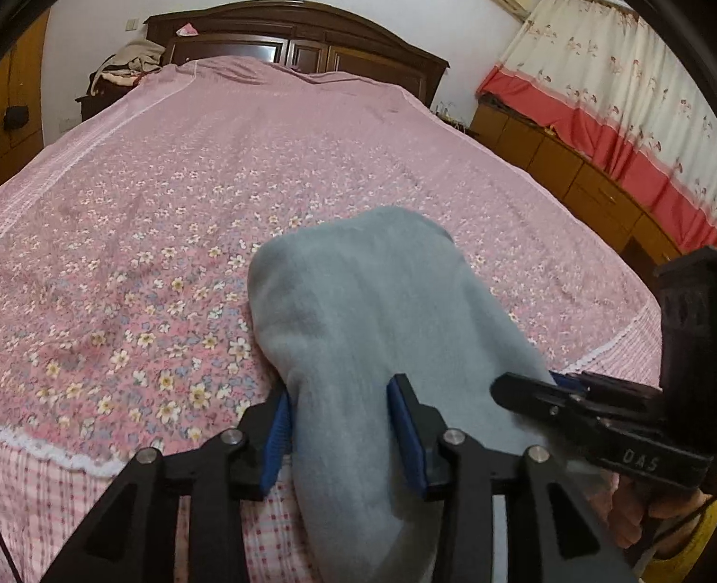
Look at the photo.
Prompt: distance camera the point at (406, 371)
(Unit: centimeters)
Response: 12.0cm

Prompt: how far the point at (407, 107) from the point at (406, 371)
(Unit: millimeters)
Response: 1589mm

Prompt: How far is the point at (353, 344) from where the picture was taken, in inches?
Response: 4.3in

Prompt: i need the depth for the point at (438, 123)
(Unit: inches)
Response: 49.5in

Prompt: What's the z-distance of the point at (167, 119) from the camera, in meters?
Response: 0.415m

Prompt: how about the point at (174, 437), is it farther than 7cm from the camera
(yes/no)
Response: yes

